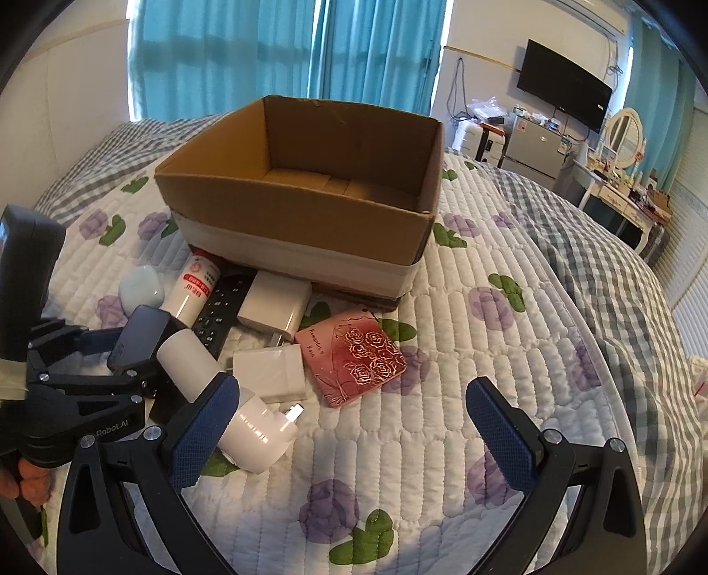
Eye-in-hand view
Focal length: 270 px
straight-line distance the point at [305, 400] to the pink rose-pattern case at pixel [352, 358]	47mm
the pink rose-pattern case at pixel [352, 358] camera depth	203mm
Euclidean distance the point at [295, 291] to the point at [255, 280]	38mm
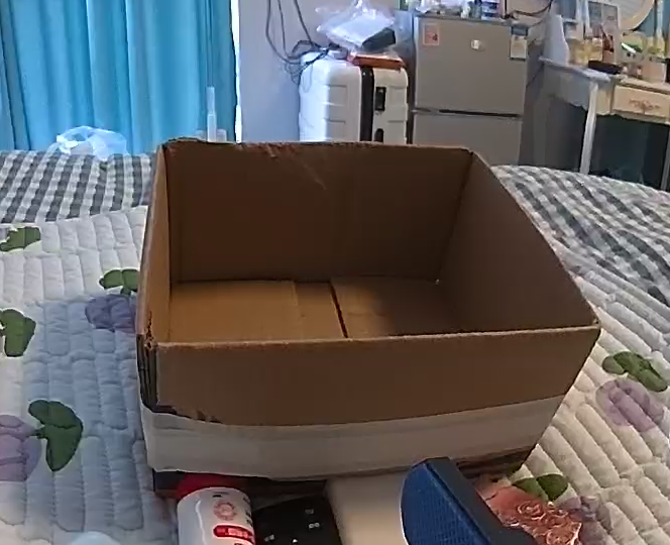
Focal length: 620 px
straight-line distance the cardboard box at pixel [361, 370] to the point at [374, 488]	83mm
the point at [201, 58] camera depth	2156mm
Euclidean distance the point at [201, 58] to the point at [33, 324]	1988mm
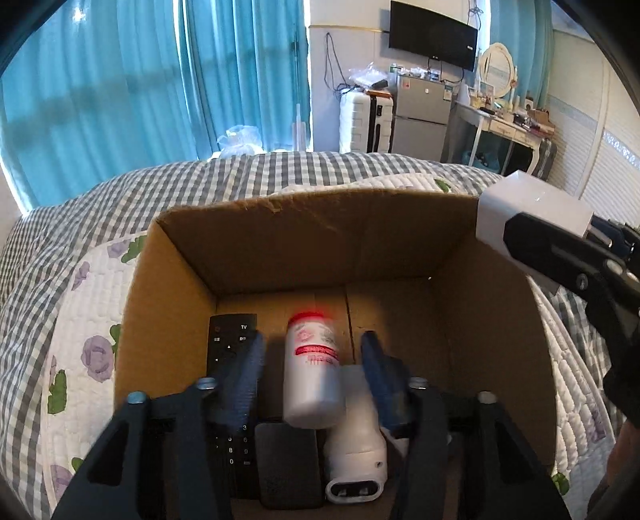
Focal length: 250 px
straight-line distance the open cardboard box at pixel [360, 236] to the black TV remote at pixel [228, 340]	124mm
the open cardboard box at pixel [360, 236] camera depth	159mm
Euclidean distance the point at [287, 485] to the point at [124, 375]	112mm
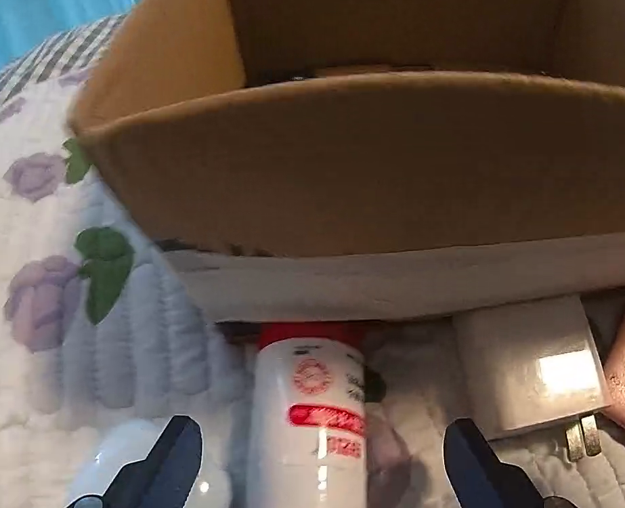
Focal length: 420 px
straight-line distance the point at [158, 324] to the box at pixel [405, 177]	112mm
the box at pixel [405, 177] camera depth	79mm
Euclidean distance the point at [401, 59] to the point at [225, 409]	228mm
